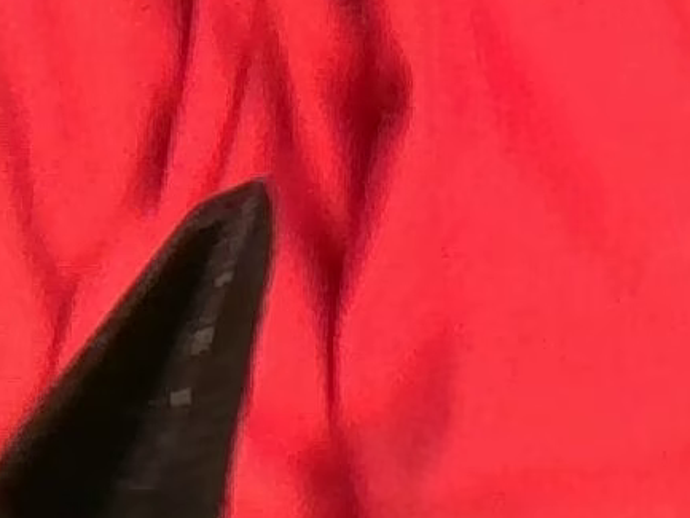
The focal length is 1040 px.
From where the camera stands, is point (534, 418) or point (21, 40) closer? point (21, 40)
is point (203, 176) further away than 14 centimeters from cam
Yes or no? yes
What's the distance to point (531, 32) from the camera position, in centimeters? 19.8
